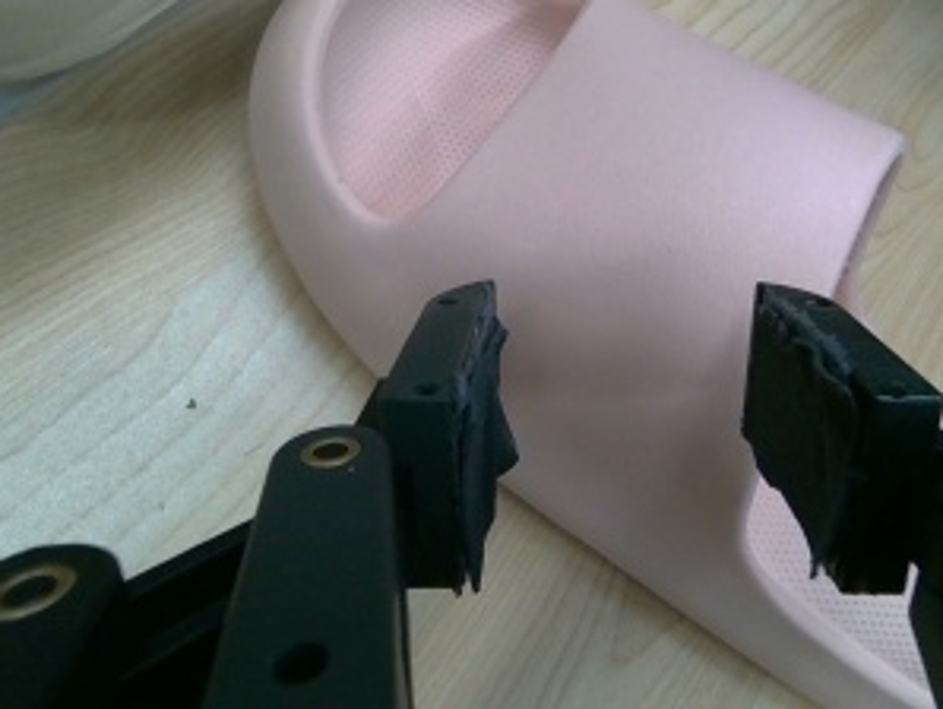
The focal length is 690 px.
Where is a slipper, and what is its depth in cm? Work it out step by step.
Location: (507, 134)
Edge pixels: (513, 489), (793, 86)
Size in the image = √((793 - 513)² + (489 - 86)²) = 491 px
True size ≈ 10.5 cm
Depth = focal length × true size / size in the image = 690 × 10.5 / 491 = 14.8 cm
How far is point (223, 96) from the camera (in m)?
0.17
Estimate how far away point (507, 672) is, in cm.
15.3
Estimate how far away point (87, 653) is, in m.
0.05
